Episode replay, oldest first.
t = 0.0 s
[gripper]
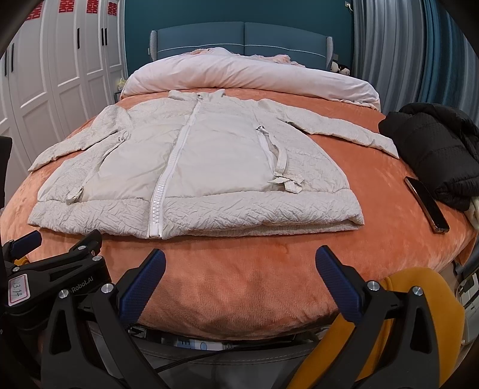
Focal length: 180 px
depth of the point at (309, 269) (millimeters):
212
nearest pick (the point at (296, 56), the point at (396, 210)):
point at (396, 210)
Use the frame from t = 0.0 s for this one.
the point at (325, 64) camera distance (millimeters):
1540
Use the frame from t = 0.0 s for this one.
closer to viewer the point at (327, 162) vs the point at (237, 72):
point at (327, 162)
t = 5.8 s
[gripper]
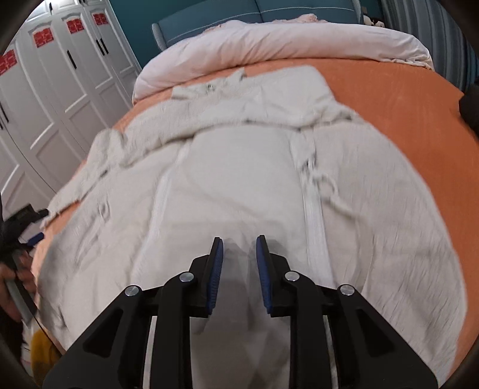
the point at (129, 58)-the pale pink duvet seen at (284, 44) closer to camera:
pale pink duvet seen at (284, 44)
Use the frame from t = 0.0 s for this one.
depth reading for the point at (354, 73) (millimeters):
1542
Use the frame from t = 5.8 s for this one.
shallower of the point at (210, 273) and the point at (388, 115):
point at (210, 273)
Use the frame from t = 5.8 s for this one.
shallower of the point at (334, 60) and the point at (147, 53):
point at (334, 60)
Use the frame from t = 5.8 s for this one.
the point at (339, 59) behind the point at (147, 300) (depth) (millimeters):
479
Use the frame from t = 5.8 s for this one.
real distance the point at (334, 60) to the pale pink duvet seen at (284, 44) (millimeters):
240
